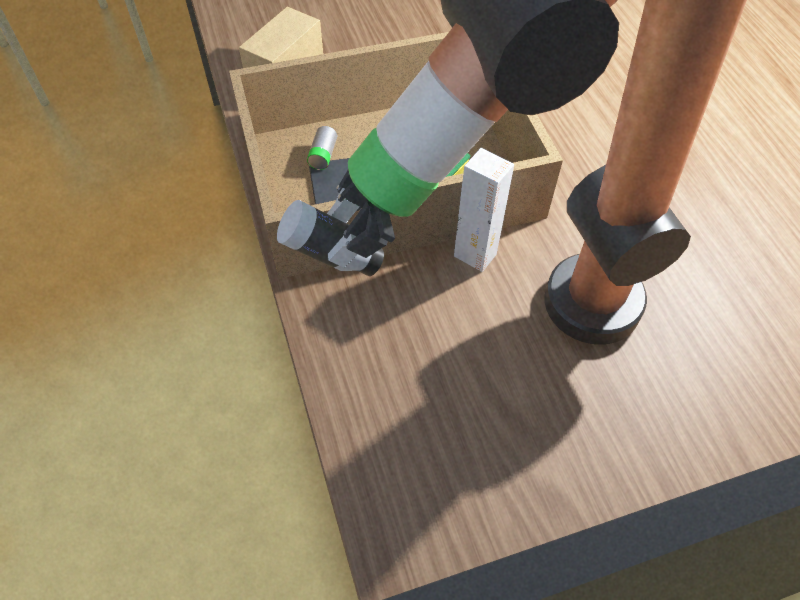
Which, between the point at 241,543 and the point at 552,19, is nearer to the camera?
the point at 552,19

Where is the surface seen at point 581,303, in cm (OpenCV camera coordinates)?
(23.3, 0.4, 92.1)

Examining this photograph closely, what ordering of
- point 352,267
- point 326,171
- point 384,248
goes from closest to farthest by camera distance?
point 352,267
point 384,248
point 326,171

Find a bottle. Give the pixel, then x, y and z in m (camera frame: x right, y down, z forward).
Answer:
[320, 237], at (-0.071, -0.056, 0.639)

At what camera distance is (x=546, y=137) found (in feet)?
3.209

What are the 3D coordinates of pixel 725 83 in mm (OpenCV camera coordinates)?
(555, -369, 1222)

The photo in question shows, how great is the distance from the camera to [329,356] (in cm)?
92.5

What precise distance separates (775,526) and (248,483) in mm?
1472

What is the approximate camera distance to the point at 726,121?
117.1cm

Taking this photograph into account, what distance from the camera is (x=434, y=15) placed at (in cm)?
132.1

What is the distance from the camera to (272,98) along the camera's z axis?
1095 millimetres

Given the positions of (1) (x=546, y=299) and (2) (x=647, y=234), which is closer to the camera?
(2) (x=647, y=234)

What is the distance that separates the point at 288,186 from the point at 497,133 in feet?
1.117

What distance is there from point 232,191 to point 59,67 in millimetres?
885

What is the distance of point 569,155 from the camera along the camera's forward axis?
1.126 m

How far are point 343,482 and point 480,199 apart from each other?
0.380 m

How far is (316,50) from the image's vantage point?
1186 mm

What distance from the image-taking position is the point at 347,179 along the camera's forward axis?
0.674 metres
